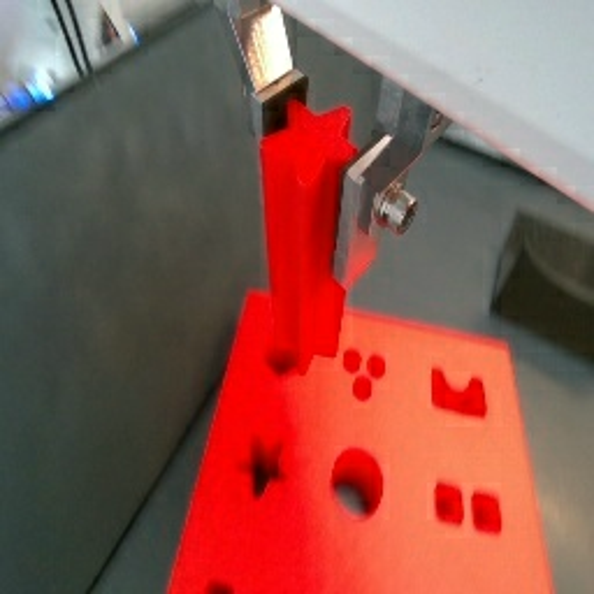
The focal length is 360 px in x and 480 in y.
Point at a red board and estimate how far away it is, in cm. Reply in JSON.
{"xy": [421, 421], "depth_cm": 27.3}
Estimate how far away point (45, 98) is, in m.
0.269
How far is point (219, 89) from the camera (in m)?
0.362
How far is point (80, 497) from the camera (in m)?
0.252
